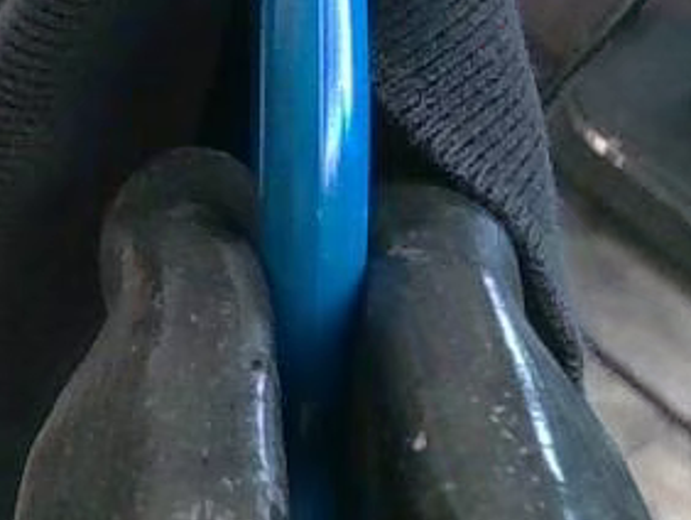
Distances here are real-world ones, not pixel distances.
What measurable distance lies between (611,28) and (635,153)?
0.20 metres

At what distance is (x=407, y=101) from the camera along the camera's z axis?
0.09m

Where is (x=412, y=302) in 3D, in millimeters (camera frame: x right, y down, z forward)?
(5, 3, 73)

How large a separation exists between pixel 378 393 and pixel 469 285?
0.039ft

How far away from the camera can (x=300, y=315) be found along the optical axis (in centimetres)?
7.7

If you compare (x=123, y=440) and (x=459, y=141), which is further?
(x=459, y=141)

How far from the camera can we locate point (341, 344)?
78 millimetres

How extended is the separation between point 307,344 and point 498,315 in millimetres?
15

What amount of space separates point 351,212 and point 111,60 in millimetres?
35

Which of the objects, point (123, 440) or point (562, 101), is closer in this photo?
point (123, 440)

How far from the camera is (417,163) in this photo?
3.77 inches

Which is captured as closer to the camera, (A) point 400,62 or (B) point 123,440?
(B) point 123,440

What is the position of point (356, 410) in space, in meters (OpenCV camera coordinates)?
(0.001, 0.011, 0.072)

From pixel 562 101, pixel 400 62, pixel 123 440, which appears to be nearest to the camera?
pixel 123 440

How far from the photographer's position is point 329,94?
79mm

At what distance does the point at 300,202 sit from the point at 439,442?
24mm

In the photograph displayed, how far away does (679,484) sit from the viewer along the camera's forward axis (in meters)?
1.24

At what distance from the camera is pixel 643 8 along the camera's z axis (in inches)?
43.55

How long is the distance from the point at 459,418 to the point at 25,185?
6.0cm

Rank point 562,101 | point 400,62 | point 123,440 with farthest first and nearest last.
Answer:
point 562,101 → point 400,62 → point 123,440

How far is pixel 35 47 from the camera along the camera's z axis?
0.10 metres

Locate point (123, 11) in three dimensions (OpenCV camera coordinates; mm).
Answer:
(-22, -25, 96)

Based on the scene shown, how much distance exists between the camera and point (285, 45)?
7.9cm
